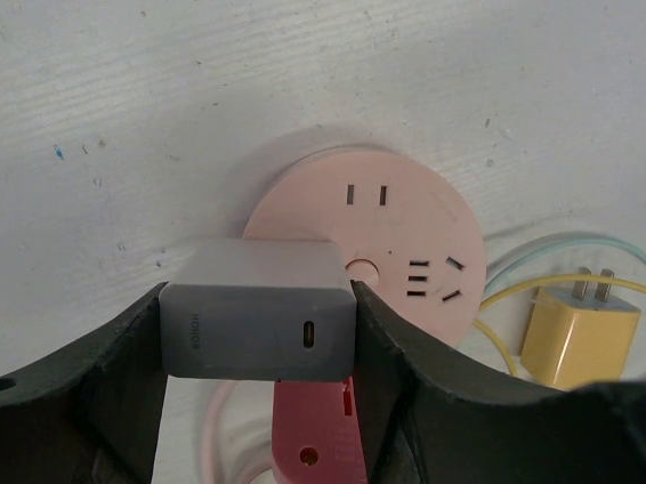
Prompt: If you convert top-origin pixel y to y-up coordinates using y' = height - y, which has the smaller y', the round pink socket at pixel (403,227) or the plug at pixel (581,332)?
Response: the plug

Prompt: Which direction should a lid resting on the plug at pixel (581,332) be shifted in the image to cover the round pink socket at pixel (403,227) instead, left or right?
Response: left

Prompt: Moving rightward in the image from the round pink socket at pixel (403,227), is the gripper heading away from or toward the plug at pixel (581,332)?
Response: toward

